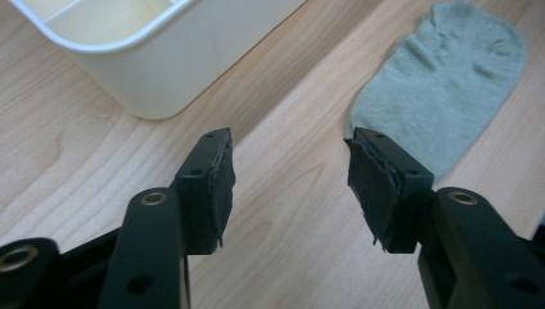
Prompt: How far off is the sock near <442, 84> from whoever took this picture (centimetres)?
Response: 20 cm.

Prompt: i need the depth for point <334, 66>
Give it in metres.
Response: 0.20 m.

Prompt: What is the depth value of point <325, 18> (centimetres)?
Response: 22 cm.

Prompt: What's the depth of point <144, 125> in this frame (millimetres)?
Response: 178 mm.

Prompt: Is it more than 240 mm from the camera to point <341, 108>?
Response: No.

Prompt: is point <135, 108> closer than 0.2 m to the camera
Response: Yes.

